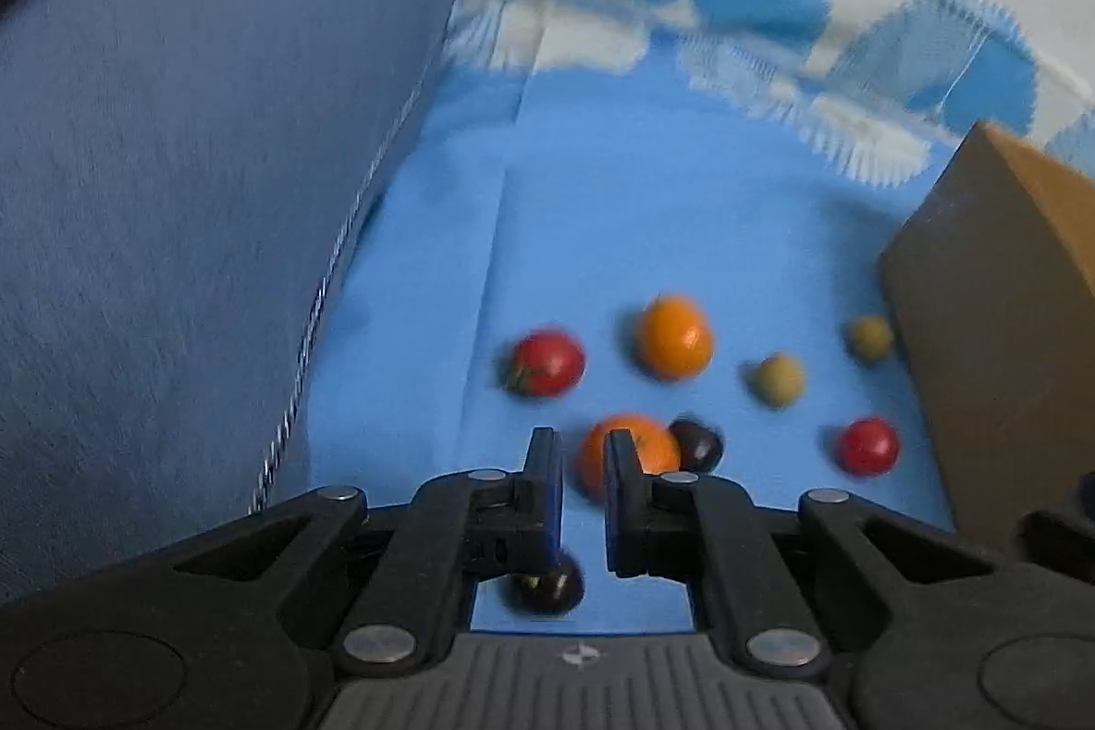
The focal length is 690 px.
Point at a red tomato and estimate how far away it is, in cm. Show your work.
Location: (547, 364)
Endpoints: (509, 363), (584, 363)
Apparent size = 584 - 509 = 75 px
True size: about 3.3 cm
Distance = focal length * true size / apparent size = 690 * 3.3 / 75 = 30.4 cm
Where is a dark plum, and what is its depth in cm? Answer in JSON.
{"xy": [698, 444], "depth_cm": 28.8}
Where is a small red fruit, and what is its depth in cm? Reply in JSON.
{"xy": [867, 447], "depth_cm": 31.8}
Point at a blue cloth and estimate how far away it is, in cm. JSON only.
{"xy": [652, 234], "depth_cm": 41.0}
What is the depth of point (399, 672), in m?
0.06
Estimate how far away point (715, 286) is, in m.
0.40
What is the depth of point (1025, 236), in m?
0.33
